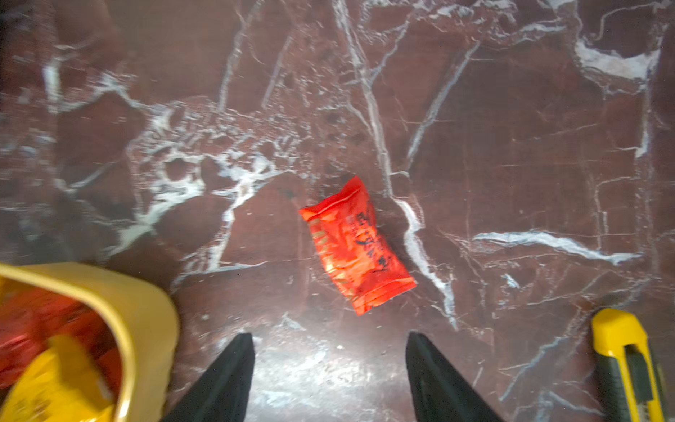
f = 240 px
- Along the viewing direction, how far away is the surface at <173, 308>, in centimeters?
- around 21.2 cm
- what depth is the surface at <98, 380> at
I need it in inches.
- around 5.9 in
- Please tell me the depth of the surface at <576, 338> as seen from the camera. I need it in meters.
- around 0.211 m
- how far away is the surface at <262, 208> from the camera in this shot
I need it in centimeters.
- around 21.8 cm
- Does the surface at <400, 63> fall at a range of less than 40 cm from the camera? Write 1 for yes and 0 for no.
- 1
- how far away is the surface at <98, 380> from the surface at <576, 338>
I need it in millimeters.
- around 354 mm
